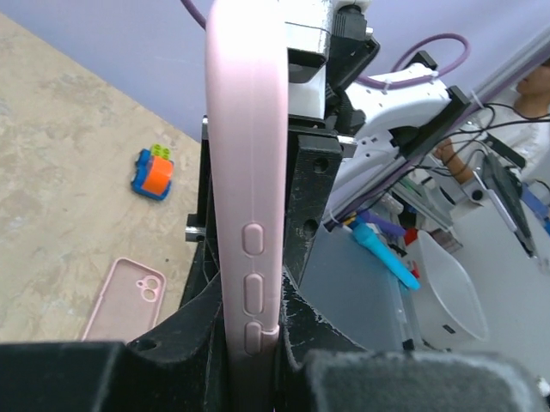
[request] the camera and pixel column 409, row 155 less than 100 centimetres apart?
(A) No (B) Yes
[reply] B
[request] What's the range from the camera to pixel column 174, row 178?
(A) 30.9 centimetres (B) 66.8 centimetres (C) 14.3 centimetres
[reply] B
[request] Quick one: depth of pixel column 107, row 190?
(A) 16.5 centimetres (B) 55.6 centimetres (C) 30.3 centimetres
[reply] B
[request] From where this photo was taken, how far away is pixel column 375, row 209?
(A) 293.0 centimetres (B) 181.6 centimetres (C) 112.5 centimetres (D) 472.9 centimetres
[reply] C
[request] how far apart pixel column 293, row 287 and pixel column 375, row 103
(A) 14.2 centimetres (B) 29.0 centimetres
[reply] B
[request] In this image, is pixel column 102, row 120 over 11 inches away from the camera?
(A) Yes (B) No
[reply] A
